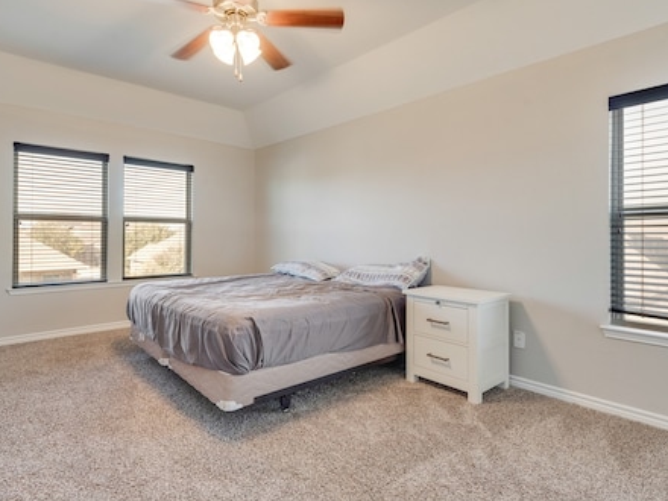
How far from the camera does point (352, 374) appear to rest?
309 centimetres

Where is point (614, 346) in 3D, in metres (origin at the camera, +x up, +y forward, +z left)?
(-0.59, 2.67, -1.73)

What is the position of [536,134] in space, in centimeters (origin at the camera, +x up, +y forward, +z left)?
(83, 294, -143)

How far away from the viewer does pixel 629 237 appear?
264 centimetres

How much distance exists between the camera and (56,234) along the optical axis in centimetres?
406

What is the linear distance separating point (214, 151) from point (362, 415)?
3975 millimetres

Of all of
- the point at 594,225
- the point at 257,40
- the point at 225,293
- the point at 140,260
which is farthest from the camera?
the point at 140,260

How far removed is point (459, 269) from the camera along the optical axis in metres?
3.44

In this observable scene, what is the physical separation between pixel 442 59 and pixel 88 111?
3585 mm

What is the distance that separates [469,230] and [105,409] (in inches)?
115

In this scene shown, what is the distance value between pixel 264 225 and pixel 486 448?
4.01 m

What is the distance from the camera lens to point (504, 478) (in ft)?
6.39

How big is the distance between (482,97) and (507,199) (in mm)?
840

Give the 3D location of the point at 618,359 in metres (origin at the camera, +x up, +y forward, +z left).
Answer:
(-0.66, 2.65, -1.74)

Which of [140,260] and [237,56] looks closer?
[237,56]

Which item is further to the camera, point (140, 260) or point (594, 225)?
point (140, 260)

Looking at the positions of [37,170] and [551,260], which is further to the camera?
[37,170]

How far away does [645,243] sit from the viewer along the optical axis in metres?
2.59

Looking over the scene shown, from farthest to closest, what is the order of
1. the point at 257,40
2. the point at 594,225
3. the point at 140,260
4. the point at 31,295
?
the point at 140,260
the point at 31,295
the point at 594,225
the point at 257,40

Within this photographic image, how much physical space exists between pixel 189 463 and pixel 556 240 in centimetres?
265

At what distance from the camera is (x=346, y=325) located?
9.31 ft

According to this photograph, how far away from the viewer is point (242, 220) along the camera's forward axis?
560cm

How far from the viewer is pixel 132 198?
456 cm
